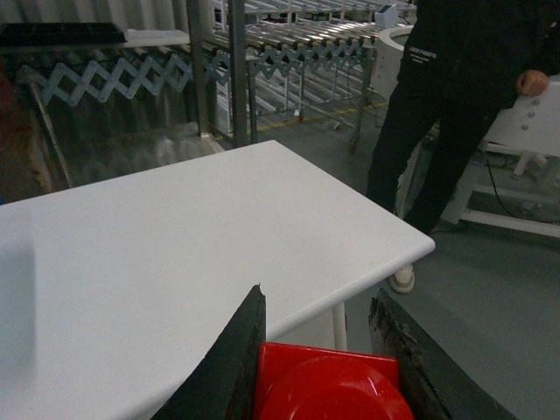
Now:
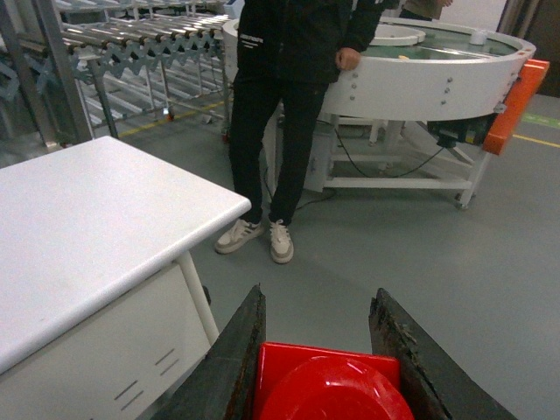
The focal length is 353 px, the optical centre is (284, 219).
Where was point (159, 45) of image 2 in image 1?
[310, 50]
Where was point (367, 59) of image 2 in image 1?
[557, 86]
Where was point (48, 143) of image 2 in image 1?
[202, 134]
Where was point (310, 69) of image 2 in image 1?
[485, 91]
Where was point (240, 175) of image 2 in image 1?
[376, 192]
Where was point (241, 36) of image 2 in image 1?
[410, 49]
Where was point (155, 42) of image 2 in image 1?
[307, 47]
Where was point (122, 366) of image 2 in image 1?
hidden
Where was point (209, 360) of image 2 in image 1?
on the gripper
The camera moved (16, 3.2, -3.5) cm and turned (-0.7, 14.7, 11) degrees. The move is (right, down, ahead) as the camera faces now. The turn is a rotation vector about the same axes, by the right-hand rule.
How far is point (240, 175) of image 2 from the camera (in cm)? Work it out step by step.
In image 1: (376, 192)
Lens distortion: small
Corrected for the turn = (376, 192) rotated by (0.7, -14.7, -11) degrees = (277, 181)
Shift in x = 277 − 240 = 37 px
Pixels from centre = 277 − 284 = -7 px
Depth = (focal length × move right − pixels from centre × move ahead) / shift = (353 × 16 − (-7) × (-3.5)) / 37 = (5648 − 24.5) / 37 = 5623.5 / 37 = 152.0 cm
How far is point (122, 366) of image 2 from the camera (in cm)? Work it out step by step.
In image 1: hidden, so can't triangulate
Depth ≈ 68.8 cm
